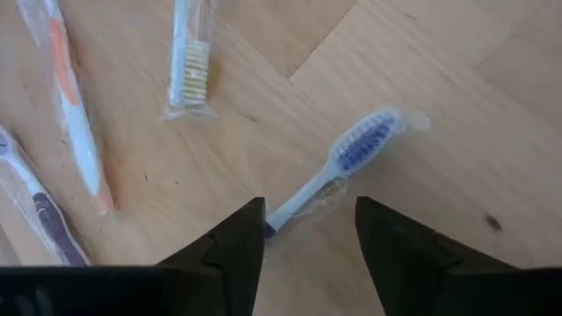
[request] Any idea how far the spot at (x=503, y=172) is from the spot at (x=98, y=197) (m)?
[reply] 0.178 m.
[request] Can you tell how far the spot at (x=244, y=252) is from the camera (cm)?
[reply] 7.2 cm.
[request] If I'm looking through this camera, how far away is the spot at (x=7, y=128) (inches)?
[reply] 7.3 in.
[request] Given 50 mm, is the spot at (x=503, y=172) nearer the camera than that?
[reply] No.
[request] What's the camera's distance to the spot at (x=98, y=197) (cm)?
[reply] 14.7 cm.
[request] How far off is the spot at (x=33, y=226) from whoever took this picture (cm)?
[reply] 17.0 cm.
